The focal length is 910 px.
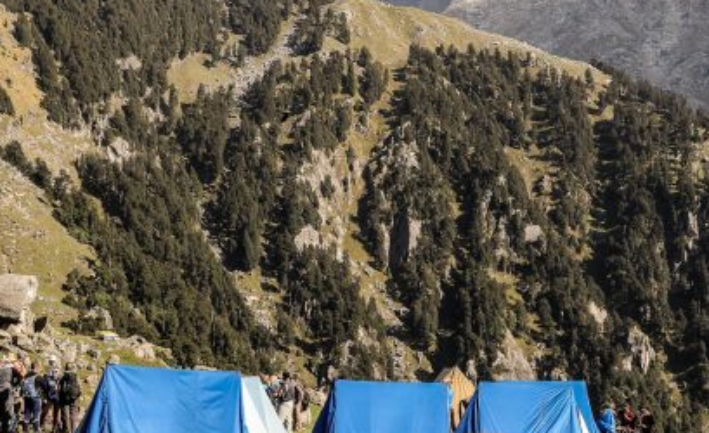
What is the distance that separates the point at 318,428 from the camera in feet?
114

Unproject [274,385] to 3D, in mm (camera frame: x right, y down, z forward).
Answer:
(-4715, 9926, 53681)

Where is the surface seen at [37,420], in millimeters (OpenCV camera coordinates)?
(-12520, 8048, 35450)

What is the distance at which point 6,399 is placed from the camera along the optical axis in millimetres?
34508

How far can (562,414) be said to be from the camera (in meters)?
46.0

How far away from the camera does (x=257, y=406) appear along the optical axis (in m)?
40.1

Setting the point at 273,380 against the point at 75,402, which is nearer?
the point at 75,402

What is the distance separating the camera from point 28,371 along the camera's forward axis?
3622 centimetres

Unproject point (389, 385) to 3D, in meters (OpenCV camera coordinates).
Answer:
(1.30, 6.50, 35.50)

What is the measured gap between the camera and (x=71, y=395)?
35763mm

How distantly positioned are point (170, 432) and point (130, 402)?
161cm

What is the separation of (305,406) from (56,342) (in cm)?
2582

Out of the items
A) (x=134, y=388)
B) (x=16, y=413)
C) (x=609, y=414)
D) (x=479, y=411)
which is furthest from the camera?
(x=609, y=414)

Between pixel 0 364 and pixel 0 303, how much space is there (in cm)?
3418

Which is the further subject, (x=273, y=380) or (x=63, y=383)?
(x=273, y=380)

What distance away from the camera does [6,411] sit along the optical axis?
34.8 metres

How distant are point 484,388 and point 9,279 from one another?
40.0 meters

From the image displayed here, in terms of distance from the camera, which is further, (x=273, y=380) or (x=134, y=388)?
(x=273, y=380)

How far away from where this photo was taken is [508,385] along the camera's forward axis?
46581 mm

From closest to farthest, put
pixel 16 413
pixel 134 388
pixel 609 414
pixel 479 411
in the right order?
pixel 134 388 → pixel 16 413 → pixel 479 411 → pixel 609 414

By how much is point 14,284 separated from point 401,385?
139 ft

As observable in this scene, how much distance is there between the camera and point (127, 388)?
29450 mm

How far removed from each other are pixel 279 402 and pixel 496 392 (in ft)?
37.9
